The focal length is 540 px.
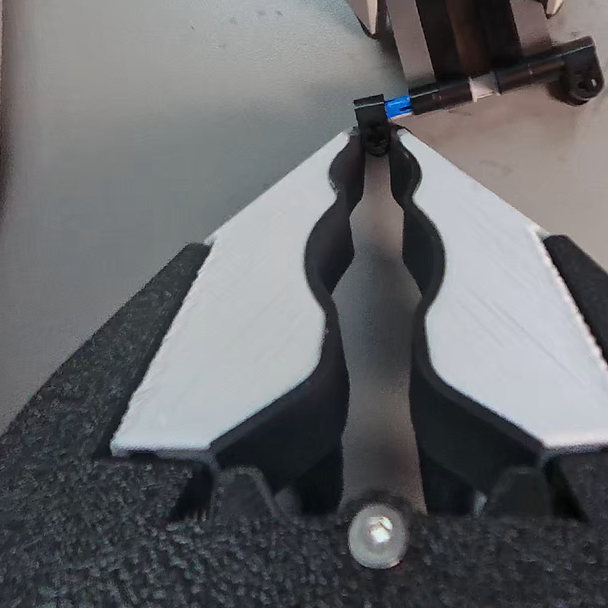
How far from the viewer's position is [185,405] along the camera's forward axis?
7.5 centimetres

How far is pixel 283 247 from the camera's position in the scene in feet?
0.312

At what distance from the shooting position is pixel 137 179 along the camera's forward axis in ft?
0.570

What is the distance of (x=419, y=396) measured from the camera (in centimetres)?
7.8

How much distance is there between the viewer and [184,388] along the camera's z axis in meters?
0.077

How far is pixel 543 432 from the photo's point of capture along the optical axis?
66mm

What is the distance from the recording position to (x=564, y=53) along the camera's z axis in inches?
4.57

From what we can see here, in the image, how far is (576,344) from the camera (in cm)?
7.4

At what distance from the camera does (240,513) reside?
0.210ft
